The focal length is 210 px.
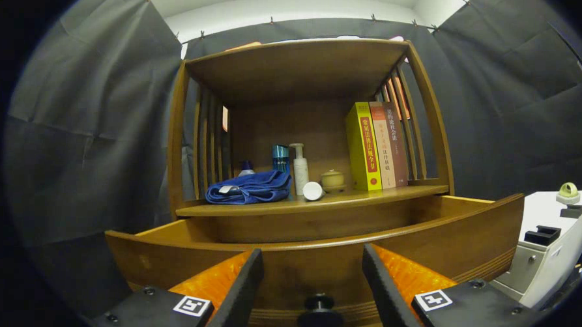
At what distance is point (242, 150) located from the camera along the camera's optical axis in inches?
29.72

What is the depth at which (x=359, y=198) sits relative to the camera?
37.9 cm

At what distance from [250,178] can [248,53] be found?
0.342 m

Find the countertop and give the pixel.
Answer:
[371, 195]

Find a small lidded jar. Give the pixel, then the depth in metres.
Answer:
[333, 180], 0.627 metres

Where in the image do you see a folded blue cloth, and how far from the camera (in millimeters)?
[249,188], 468 millimeters

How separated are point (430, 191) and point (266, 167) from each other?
1.737 feet

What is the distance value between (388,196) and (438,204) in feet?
0.398

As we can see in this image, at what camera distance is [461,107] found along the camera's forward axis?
3.511ft

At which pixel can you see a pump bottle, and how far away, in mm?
[299,169], 678 mm

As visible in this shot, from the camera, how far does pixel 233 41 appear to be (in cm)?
131.3

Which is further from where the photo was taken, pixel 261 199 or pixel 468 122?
pixel 468 122

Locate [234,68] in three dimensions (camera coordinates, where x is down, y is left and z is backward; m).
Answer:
(-0.278, 0.150, -0.483)

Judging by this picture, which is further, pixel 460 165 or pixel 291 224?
pixel 460 165

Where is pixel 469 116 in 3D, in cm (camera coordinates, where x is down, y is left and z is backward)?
(-38.0, -120.5, -104.9)

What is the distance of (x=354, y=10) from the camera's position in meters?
1.383

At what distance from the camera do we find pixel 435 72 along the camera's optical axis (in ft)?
3.748

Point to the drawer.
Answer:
[319, 250]

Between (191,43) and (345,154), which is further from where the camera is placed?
(191,43)

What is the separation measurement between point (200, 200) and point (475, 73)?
2013 millimetres

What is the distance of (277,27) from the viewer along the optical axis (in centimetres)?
130.0

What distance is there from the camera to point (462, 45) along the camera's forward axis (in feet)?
3.636
